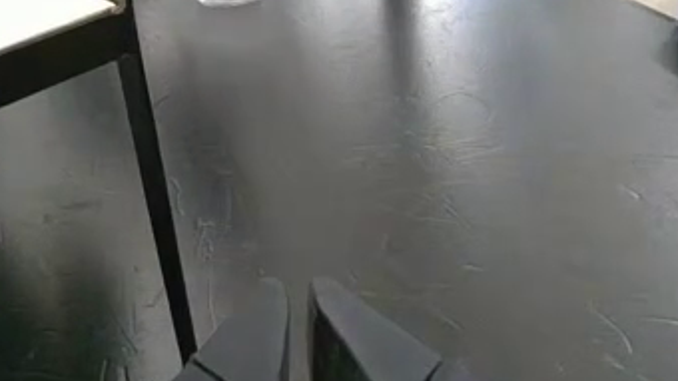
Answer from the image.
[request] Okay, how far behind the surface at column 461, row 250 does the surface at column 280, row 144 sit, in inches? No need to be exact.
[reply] About 3 inches.
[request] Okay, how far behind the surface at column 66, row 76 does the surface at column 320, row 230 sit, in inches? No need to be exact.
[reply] About 6 inches.
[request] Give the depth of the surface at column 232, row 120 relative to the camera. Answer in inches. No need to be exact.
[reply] The surface at column 232, row 120 sits about 14 inches away.
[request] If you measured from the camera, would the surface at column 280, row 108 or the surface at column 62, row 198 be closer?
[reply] Should be the surface at column 62, row 198.
